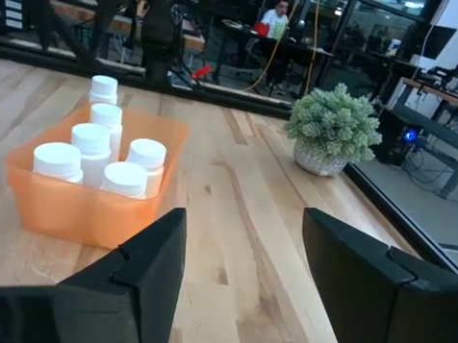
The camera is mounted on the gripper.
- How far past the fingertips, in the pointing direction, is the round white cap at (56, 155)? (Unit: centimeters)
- 16.1 centimeters along the approach axis.
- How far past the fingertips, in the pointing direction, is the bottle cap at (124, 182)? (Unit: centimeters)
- 15.1 centimeters along the approach axis.
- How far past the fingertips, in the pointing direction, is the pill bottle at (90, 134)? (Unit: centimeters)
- 20.7 centimeters along the approach axis.
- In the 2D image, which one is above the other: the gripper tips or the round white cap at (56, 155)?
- In the 2D image, the round white cap at (56, 155) is above the gripper tips.
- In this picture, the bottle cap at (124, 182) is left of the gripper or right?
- Left, judging by the image.
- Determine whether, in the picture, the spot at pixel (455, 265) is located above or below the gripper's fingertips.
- The spot at pixel (455, 265) appears below the gripper's fingertips in the picture.
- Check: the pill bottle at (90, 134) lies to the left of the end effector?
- yes
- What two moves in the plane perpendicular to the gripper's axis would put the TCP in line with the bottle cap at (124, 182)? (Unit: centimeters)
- The gripper should go 9.4 centimeters left and 4.5 centimeters down.
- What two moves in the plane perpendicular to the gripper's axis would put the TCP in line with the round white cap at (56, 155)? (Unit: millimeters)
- You'd move 154 millimeters left and 24 millimeters down.
